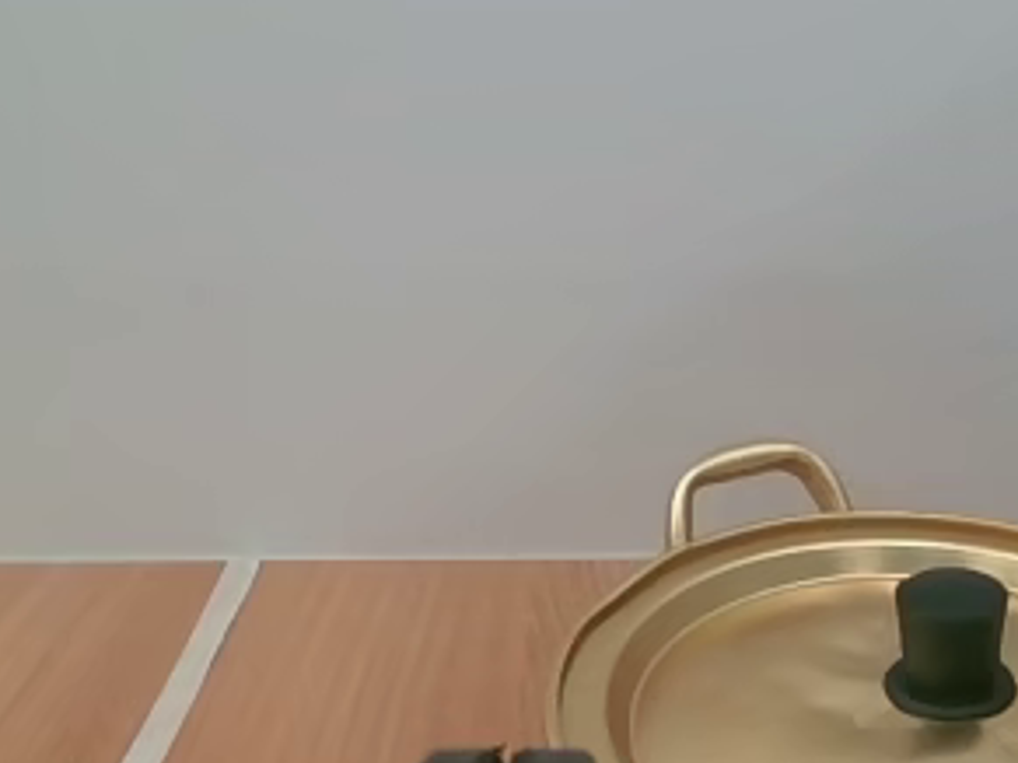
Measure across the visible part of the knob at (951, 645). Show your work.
True size ≈ 3.1 cm
Edges: (951, 568), (951, 719)
Size in pixels = 719 − 568 = 151 px
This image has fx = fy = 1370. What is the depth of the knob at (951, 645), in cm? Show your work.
Distance from the camera = focal length × true size ÷ size in pixels = 1370 × 3.1 ÷ 151 = 28.1 cm
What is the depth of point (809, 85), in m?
0.434
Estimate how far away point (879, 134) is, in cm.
44.1
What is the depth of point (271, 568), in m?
0.503
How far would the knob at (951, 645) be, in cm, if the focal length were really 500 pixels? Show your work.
Distance from the camera = focal length × true size ÷ size in pixels = 500 × 3.1 ÷ 151 = 10.3 cm
